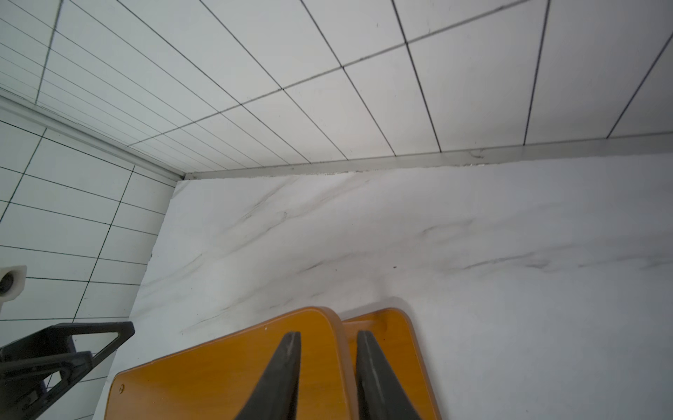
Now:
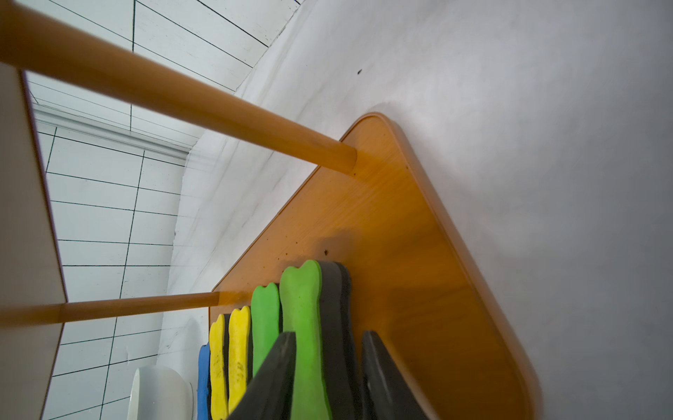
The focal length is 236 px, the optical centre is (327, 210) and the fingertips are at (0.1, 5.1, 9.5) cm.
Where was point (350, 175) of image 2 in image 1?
[380, 338]
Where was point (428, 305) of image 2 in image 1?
out of view
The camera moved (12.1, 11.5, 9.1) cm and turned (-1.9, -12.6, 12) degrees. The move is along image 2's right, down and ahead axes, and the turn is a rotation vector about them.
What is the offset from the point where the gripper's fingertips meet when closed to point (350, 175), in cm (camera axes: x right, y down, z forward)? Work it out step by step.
Match in image 1: (380, 338)
Lens distortion: small, but non-square pixels can throw off triangulation
Depth by eye ≈ 13.8 cm
Right of the camera ≈ 1.3 cm
Down from the camera ≈ -1.9 cm
Offset = (right, down, depth) - fingertips = (1.3, -1.9, 13.8) - (0.1, 5.1, 9.5) = (1.2, -7.0, 4.3) cm
Would the fingertips close on that exact spot? no
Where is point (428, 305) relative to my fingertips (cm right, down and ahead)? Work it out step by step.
Match in image 1: out of view, so can't triangulate
Depth by eye ≈ 9.3 cm
Right of the camera ≈ 4.0 cm
Down from the camera ≈ 3.5 cm
Offset = (right, down, depth) - fingertips = (4.0, 3.5, 9.3) - (0.1, 5.1, 9.5) = (3.9, -1.6, -0.2) cm
Would the fingertips close on that exact spot? maybe
